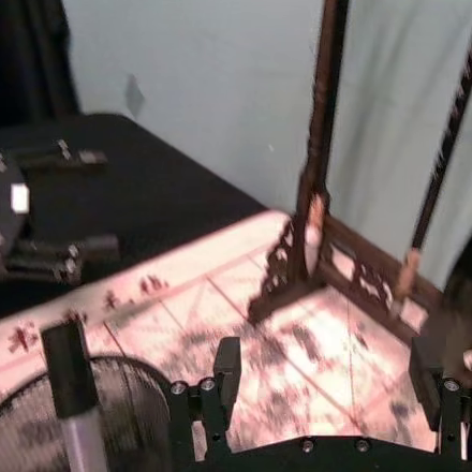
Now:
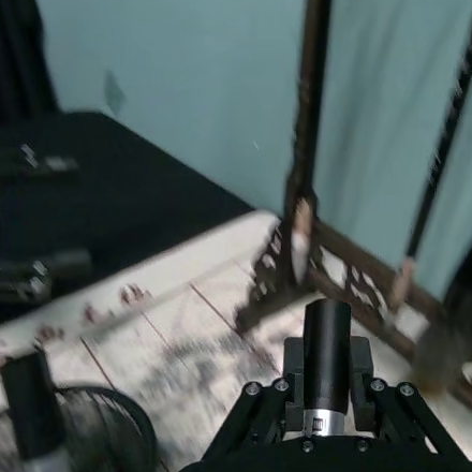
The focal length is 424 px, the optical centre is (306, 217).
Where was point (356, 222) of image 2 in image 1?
[365, 222]
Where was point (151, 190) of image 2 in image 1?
[170, 188]
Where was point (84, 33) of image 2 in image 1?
[108, 39]
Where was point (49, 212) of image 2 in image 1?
[74, 207]
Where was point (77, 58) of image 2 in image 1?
[101, 63]
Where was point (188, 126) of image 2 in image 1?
[205, 128]
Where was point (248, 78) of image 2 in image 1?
[264, 83]
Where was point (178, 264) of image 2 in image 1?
[195, 257]
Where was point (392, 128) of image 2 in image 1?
[400, 131]
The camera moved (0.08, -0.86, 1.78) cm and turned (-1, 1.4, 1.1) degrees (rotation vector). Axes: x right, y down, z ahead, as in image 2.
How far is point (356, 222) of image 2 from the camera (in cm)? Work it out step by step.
In image 1: (365, 222)
Lens distortion: small
Corrected for the turn = (365, 222) rotated by (1, -1.4, -1.1) degrees = (354, 214)
Shift in y = 214 - 222 = -8 px, too small to triangulate
Depth by eye ≈ 41.4 cm
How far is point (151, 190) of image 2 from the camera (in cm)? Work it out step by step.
In image 1: (170, 188)
Lens distortion: small
Corrected for the turn = (170, 188) rotated by (1, -1.4, -1.1) degrees = (158, 183)
Shift in x = 158 - 151 = 7 px, too small to triangulate
Depth by eye ≈ 45.1 cm
